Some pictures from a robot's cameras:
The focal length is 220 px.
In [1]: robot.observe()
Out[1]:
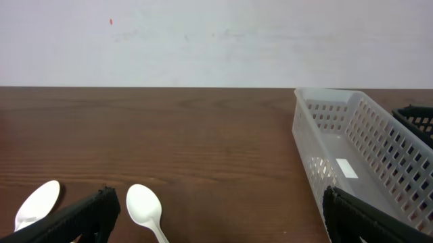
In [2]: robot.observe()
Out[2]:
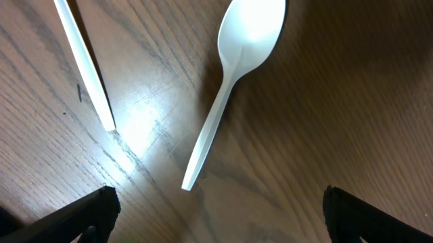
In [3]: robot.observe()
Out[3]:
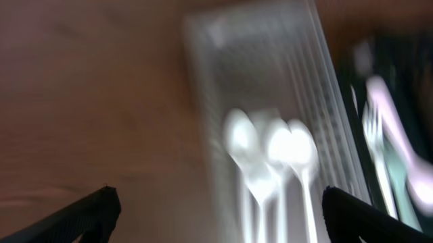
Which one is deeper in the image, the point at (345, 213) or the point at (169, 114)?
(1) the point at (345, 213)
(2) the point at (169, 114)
(2)
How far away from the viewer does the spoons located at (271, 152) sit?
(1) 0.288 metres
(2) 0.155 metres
(1)
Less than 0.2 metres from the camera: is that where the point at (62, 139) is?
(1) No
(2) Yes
(1)
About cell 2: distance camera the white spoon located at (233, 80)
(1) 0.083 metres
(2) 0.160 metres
(2)
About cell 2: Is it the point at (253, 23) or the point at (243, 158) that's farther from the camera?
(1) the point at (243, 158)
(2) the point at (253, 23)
(1)
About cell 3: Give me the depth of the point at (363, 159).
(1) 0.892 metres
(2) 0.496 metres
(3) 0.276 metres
(3)
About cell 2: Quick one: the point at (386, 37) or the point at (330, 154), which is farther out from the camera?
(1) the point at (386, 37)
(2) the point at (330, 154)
(2)
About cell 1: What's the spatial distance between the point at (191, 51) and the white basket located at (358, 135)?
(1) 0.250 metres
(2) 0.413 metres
(2)
